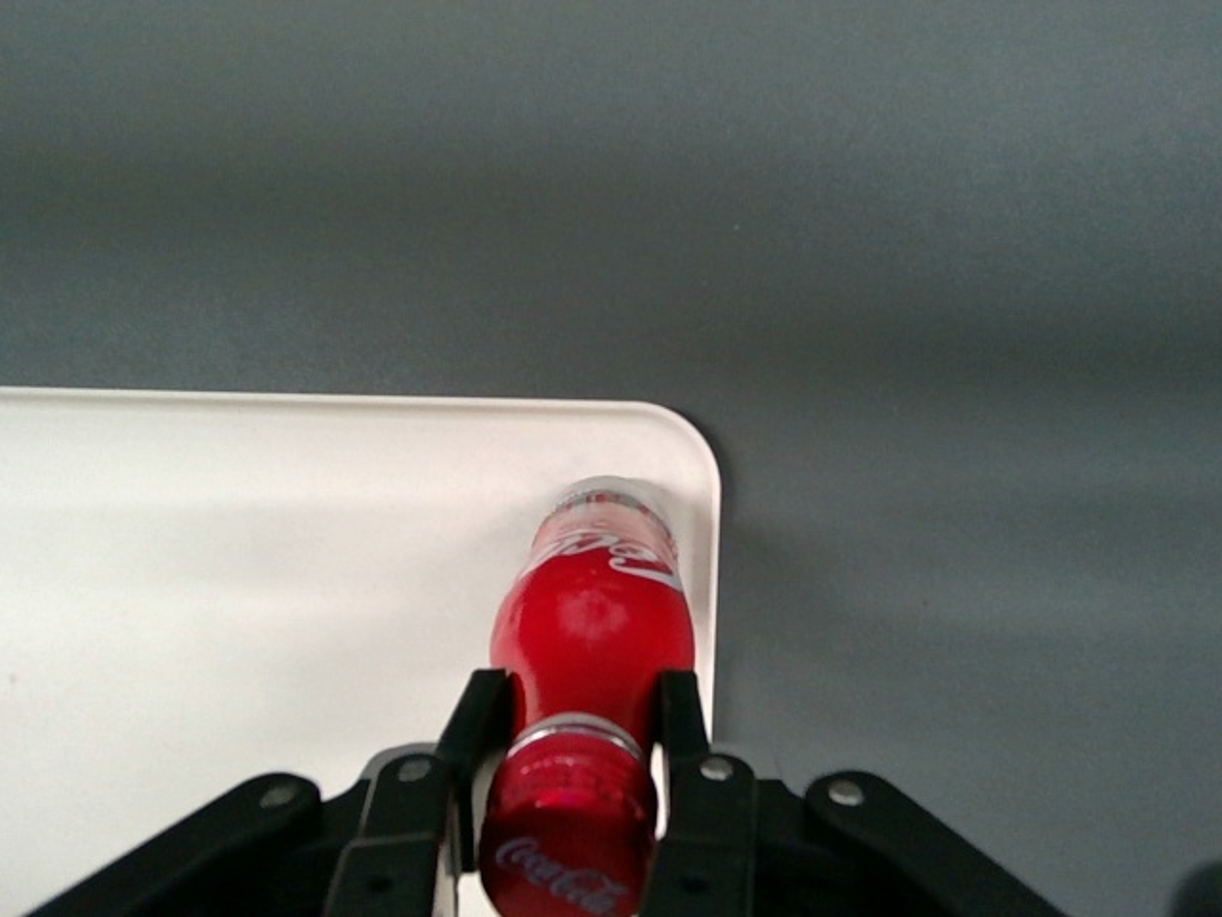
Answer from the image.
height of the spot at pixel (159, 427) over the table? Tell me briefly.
Measured up from the table, the spot at pixel (159, 427) is at 0.0 cm.
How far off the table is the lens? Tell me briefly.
The lens's height over the table is 29.3 cm.
